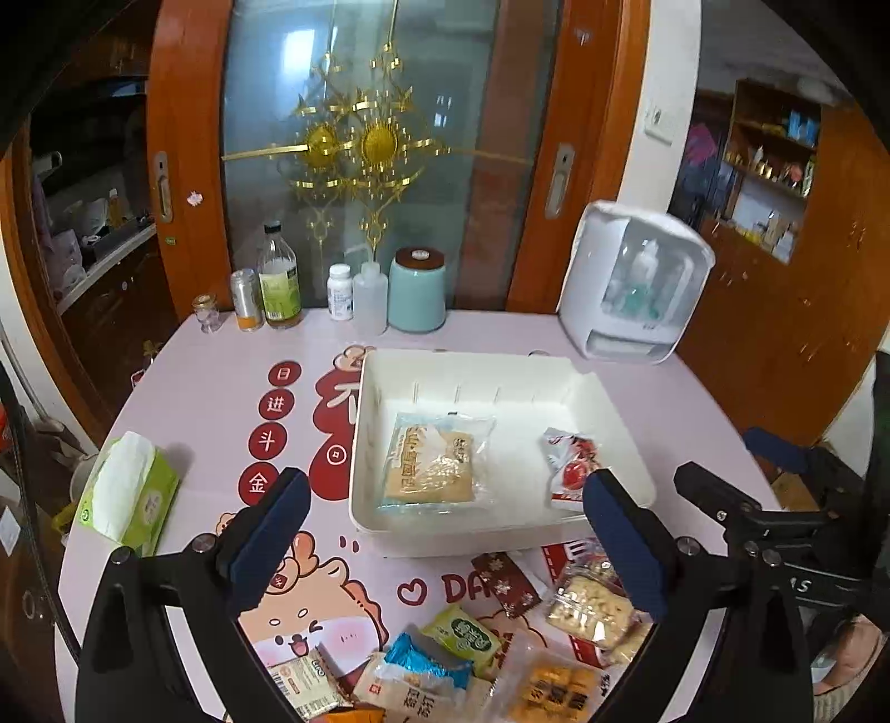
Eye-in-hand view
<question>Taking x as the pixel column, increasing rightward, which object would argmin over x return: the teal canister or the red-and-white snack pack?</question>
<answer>the teal canister</answer>
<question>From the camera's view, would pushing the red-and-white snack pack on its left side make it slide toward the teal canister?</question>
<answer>no</answer>
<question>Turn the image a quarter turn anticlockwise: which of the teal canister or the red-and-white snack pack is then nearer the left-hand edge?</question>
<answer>the teal canister</answer>
